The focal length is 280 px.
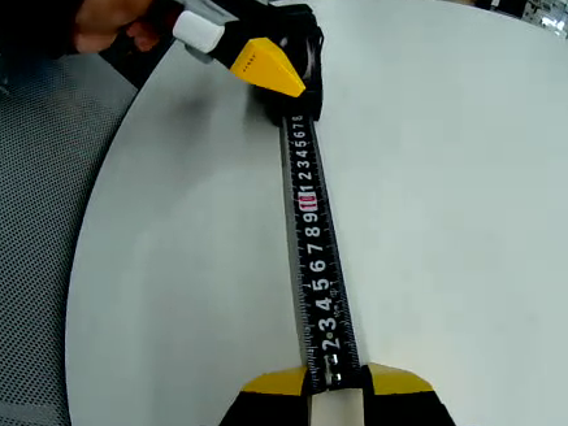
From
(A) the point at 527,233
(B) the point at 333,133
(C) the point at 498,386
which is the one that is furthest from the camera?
(B) the point at 333,133

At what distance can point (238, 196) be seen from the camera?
184 mm

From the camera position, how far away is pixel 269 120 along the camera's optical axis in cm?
22.3

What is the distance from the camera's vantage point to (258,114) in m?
0.229

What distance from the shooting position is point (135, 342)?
0.143 meters

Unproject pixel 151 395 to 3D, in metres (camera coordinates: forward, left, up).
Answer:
(0.124, 0.085, -0.104)

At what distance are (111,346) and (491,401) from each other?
0.235 metres

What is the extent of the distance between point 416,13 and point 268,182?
446mm

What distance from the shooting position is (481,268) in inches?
5.06

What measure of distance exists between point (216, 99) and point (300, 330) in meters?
0.229

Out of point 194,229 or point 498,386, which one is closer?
point 498,386

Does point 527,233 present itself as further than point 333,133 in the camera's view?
No

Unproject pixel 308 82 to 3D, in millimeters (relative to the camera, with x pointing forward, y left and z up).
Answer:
(181, -15, 93)

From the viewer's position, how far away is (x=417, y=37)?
0.292m

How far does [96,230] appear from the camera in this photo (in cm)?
19.8

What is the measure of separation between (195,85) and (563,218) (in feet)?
1.257

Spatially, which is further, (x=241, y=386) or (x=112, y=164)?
(x=112, y=164)

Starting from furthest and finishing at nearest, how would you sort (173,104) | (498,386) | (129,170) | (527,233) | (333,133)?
(173,104) > (129,170) > (333,133) > (527,233) > (498,386)

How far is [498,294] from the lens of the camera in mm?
118

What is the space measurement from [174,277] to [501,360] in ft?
0.656

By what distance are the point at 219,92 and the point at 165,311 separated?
21.5 cm

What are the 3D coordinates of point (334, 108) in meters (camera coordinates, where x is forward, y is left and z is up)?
(0.218, -0.040, 0.089)

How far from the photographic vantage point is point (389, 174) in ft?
0.568
